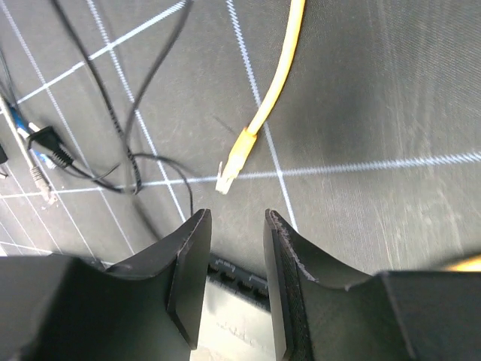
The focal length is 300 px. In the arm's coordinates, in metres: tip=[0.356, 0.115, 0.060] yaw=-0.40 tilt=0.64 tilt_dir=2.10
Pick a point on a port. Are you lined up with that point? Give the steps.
Port: pixel (246, 287)
Going straight down, the gripper lands at: (276, 177)
Error right in the picture ≈ -0.014 m
Error up in the picture ≈ -0.097 m
Picture right, in the arm's axes = (cos(yaw), sin(yaw)) = (cos(-0.40), sin(-0.40)) = (0.921, -0.389)
Picture up, in the arm's axes = (-sin(yaw), cos(yaw)) = (0.389, 0.921)
Move = error right × picture right + error up × picture up = -0.014 × (0.921, -0.389) + (-0.097) × (0.389, 0.921) = (-0.051, -0.084) m
Target = tip + move = (0.356, 0.115) + (-0.051, -0.084) = (0.305, 0.031) m
Length of the move = √((-0.051)² + (-0.084)²) = 0.098 m
Lined up (within 0.02 m)? 0.098 ≥ 0.02, so no
